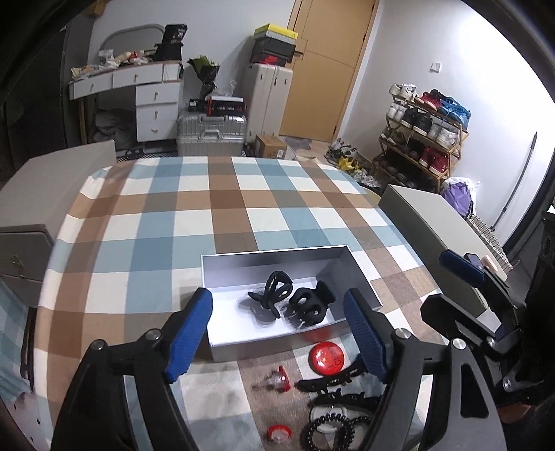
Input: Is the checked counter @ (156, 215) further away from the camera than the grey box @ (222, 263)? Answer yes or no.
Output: Yes.
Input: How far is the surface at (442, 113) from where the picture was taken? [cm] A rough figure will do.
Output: Maybe 90 centimetres.
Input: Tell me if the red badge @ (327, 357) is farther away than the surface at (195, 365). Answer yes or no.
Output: Yes.
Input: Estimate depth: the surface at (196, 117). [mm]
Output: The camera is 1142 millimetres from the surface at (196, 117).
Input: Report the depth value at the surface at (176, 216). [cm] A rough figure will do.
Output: Roughly 33 centimetres.
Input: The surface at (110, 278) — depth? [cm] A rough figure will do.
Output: Looks like 22 centimetres.
